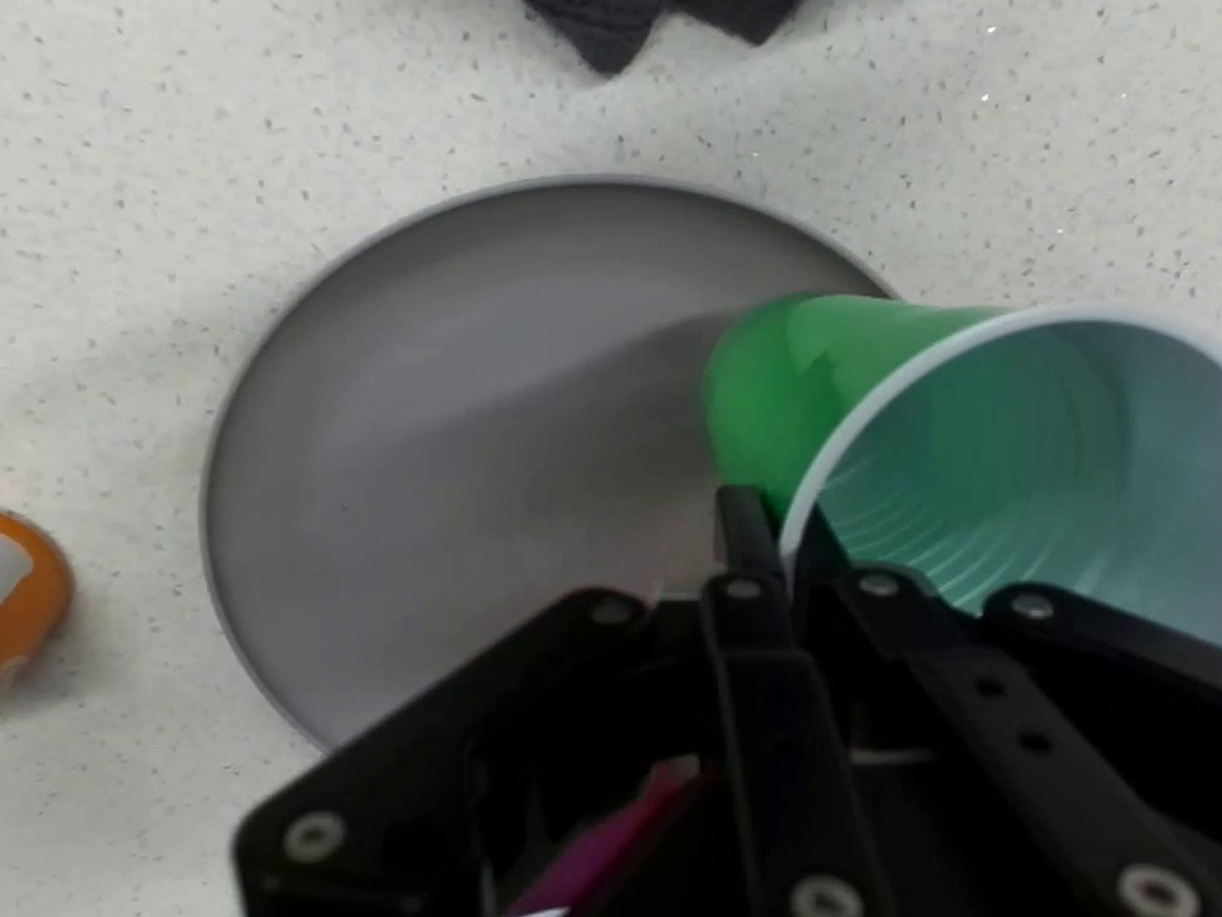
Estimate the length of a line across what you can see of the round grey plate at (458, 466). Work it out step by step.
Physical size ≈ 23.3 cm
Edge pixels: (206, 559), (854, 262)
Size in pixels = √((854 - 206)² + (559 - 262)²) = 713 px
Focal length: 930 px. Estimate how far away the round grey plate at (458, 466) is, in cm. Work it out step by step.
Depth = focal length · physical size / size in pixels = 930 · 23.3 / 713 = 30.4 cm
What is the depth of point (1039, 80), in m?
0.27
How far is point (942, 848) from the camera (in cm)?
8.5
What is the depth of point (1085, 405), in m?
0.19
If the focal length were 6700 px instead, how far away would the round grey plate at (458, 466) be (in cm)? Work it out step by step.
Depth = focal length · physical size / size in pixels = 6700 · 23.3 / 713 = 218.9 cm
